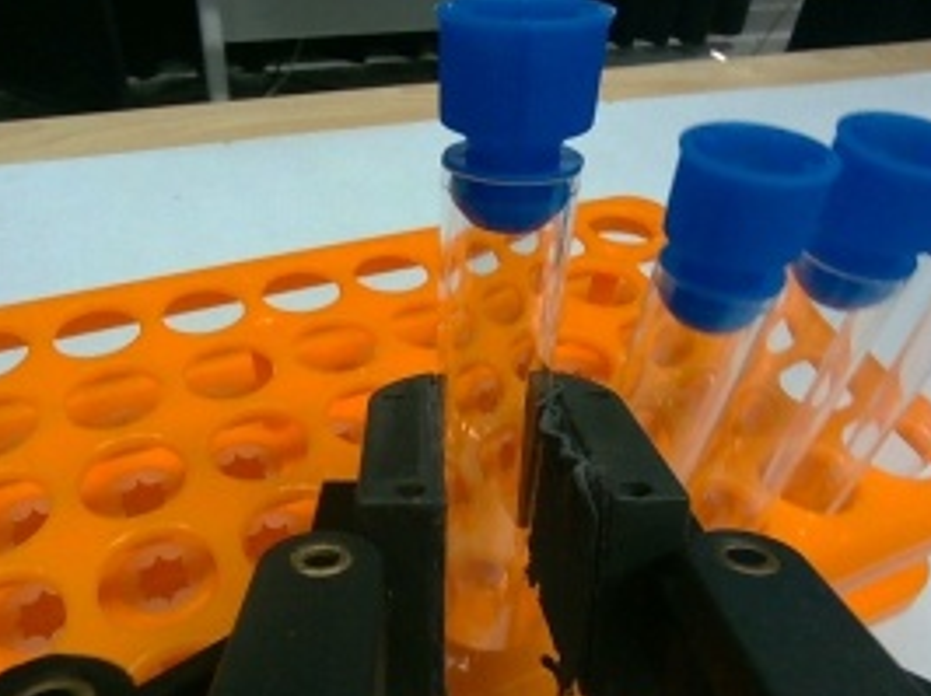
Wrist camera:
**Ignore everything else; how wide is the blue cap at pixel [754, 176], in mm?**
approx. 14 mm

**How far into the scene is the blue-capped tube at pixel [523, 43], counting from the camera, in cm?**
approx. 6.0 cm

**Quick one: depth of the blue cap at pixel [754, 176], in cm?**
approx. 7.4 cm

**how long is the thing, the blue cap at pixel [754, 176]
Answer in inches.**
approx. 0.9 in

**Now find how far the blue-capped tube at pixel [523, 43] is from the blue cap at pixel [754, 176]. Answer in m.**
approx. 0.029 m

